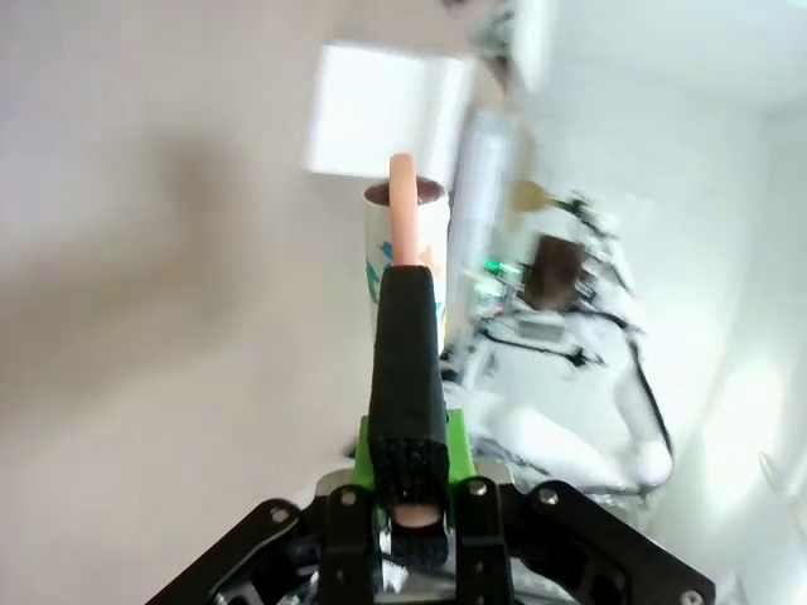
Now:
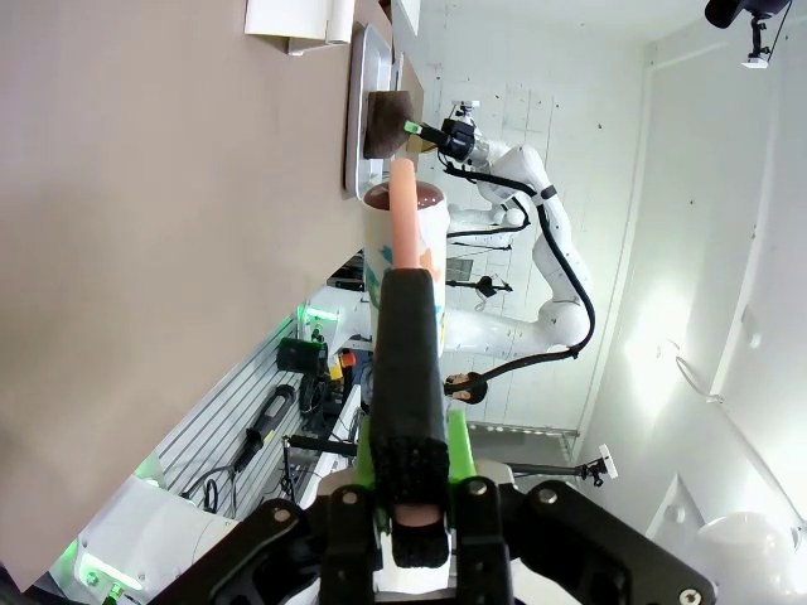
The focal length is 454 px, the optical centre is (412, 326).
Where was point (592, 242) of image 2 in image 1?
[691, 315]
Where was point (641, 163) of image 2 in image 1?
[748, 235]
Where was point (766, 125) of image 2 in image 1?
out of view
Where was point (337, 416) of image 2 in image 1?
hidden
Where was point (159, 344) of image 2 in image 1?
[192, 540]
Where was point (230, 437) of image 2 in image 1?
hidden
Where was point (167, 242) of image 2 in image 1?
[199, 448]
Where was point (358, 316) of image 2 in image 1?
hidden
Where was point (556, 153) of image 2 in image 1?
[664, 218]
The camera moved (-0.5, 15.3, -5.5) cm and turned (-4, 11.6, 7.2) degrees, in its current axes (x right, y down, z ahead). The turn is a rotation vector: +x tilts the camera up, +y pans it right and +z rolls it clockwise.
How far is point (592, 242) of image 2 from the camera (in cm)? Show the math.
Match in image 1: (691, 315)
Lens distortion: too large to triangulate
Estimated depth ≈ 386.6 cm
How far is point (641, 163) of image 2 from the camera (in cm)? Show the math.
Match in image 1: (748, 235)
Lens distortion: too large to triangulate
Estimated depth ≈ 356.1 cm
